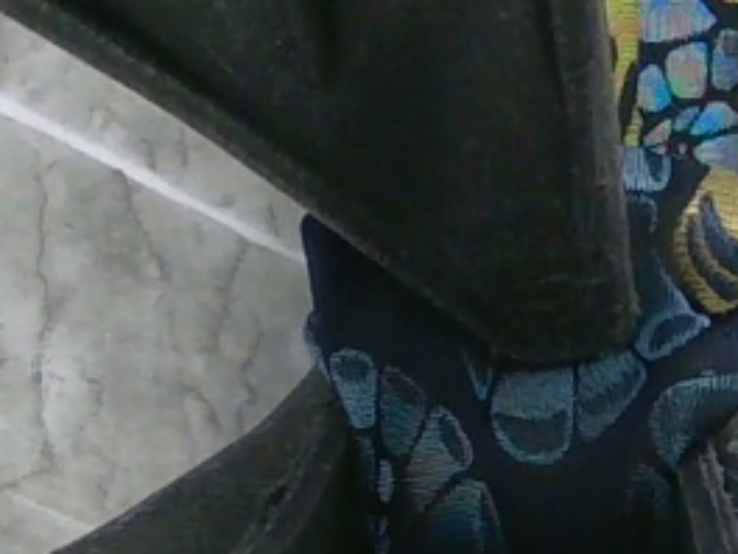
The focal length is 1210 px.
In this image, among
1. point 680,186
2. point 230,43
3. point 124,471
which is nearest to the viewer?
point 230,43

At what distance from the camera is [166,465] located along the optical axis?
0.159 m

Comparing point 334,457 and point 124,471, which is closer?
point 334,457

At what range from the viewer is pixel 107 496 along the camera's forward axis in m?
0.160

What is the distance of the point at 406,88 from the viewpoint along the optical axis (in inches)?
3.80

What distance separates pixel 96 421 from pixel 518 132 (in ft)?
0.277

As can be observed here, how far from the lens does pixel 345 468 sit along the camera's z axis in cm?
11.0

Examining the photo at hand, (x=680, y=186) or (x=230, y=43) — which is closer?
(x=230, y=43)

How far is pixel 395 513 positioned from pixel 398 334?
1.7 centimetres

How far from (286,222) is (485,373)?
0.054 meters

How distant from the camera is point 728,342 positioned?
0.114 metres

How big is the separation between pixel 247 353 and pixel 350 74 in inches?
2.77

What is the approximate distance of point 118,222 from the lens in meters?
0.167

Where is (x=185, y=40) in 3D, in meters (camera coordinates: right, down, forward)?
(-0.014, -0.018, 0.097)

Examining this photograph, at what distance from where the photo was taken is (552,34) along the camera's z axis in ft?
0.299

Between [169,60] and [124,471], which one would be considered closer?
[169,60]

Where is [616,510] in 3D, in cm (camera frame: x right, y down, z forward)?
(2.4, 2.2, 11.5)

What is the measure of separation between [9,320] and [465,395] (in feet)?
0.242

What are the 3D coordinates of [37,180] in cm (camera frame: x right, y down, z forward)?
(-4.3, -1.3, 17.0)

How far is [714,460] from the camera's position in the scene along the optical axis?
100 mm

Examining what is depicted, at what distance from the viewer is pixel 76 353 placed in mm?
164

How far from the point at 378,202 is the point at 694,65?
0.127 feet

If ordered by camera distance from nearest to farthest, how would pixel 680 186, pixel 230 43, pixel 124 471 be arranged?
pixel 230 43
pixel 680 186
pixel 124 471
